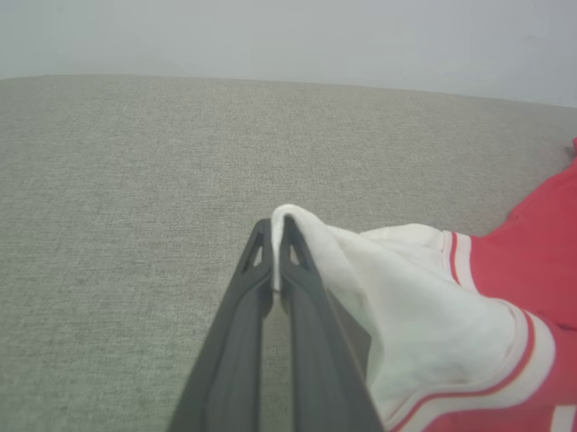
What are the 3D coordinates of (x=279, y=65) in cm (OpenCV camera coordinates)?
(-1.7, -28.4, 53.8)

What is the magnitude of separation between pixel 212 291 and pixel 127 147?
15.4cm

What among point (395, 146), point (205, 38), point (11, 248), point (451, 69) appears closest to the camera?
point (11, 248)

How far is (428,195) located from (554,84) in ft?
2.226

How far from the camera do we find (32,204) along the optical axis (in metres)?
0.185

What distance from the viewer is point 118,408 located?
12.3cm

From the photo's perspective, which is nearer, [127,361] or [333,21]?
[127,361]

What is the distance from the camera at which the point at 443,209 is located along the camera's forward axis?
217 millimetres

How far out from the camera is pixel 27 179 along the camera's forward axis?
20.1 centimetres

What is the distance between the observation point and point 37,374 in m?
0.126

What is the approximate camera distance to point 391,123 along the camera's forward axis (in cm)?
31.0

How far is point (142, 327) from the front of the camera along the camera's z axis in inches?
5.65

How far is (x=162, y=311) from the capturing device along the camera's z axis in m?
0.149

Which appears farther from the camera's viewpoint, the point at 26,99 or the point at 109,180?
the point at 26,99

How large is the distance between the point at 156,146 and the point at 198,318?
155mm

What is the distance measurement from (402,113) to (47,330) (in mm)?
362

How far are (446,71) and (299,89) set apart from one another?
396 millimetres

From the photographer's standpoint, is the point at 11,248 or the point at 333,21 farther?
the point at 333,21

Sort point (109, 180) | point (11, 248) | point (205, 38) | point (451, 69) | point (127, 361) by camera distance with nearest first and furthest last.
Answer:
point (127, 361) < point (11, 248) < point (109, 180) < point (205, 38) < point (451, 69)

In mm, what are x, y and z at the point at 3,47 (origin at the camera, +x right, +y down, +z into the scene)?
(-501, -296, 474)

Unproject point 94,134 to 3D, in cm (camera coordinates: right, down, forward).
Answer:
(-16.7, -7.1, 24.7)

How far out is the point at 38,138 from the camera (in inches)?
9.43

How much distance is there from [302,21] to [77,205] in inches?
18.81
